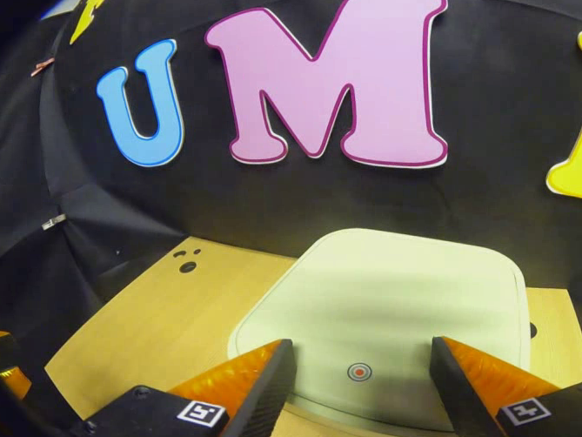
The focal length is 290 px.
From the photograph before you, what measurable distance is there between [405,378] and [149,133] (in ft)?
2.051

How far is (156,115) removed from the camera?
47.9 cm

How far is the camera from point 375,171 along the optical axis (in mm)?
375

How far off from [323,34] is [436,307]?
0.358 meters

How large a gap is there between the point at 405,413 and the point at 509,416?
0.258 ft

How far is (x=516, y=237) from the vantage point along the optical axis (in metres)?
0.334

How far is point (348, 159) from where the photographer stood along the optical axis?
38.2cm

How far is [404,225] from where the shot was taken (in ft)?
1.396

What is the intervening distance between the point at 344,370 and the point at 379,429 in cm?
4.8

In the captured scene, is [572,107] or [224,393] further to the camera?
[572,107]

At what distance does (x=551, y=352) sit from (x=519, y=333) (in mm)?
363

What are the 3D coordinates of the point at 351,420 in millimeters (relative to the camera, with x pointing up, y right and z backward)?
(-126, 25, -114)

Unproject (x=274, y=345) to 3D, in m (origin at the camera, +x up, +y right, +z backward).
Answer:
(-0.080, -0.013, -0.143)

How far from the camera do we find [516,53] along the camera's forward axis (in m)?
0.180

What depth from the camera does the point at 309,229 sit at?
1.806ft

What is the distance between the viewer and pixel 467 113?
26.1 centimetres

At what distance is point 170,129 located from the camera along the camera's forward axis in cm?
49.1

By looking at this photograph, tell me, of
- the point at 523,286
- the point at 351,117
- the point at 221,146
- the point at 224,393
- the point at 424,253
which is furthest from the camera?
the point at 221,146

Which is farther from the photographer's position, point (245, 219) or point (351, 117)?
point (245, 219)

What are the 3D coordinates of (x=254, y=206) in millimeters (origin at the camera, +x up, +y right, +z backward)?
(27, -76, -569)

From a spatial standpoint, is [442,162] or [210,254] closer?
[442,162]

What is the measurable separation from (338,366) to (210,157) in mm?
470

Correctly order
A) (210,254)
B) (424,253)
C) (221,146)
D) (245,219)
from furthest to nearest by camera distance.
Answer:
(210,254) > (245,219) > (221,146) > (424,253)
